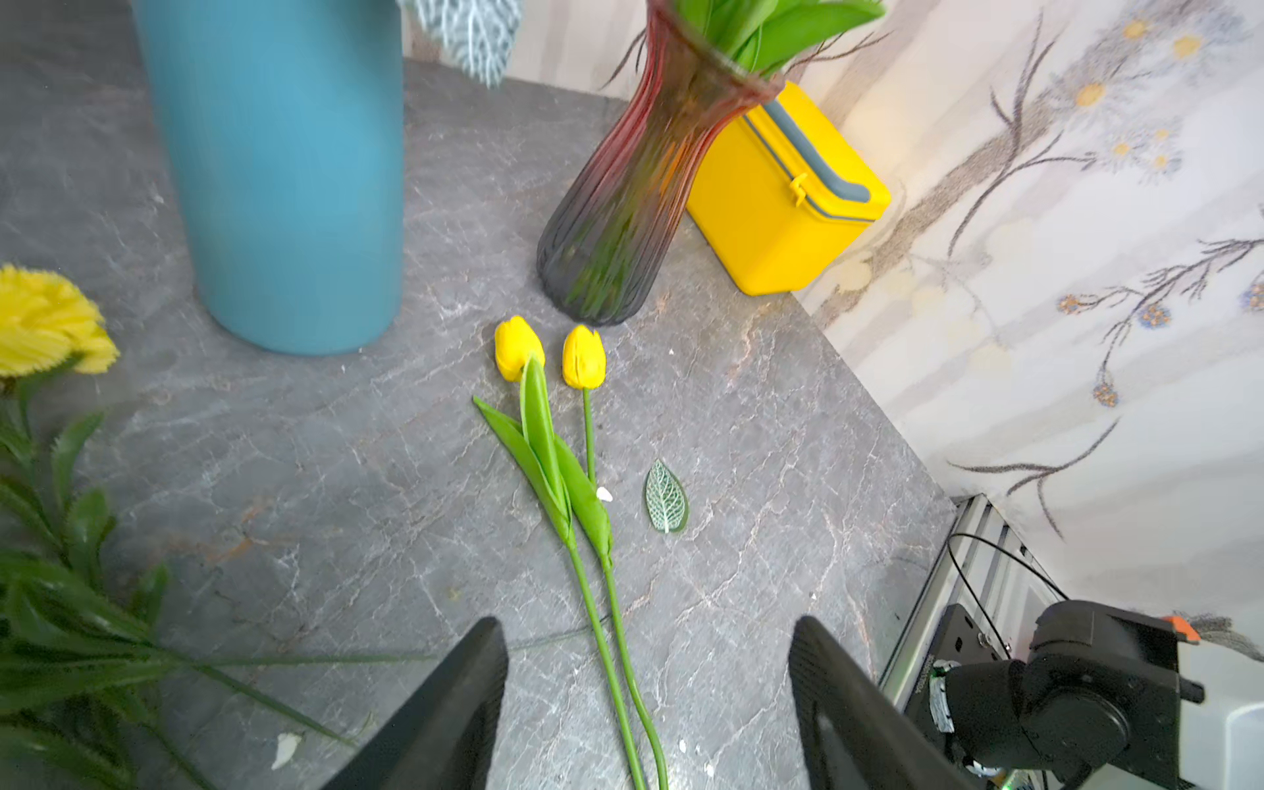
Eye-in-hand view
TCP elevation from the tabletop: 17.5 centimeters
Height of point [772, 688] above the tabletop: 0.0 centimeters
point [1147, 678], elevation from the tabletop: 15.3 centimeters
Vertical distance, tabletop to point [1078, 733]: 11.0 centimeters
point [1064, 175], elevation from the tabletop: 26.4 centimeters
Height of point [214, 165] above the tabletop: 10.7 centimeters
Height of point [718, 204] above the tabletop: 4.2 centimeters
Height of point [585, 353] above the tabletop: 3.2 centimeters
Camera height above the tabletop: 26.8 centimeters
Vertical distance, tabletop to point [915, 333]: 6.4 centimeters
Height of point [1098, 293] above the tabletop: 22.0 centimeters
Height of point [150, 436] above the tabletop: 0.0 centimeters
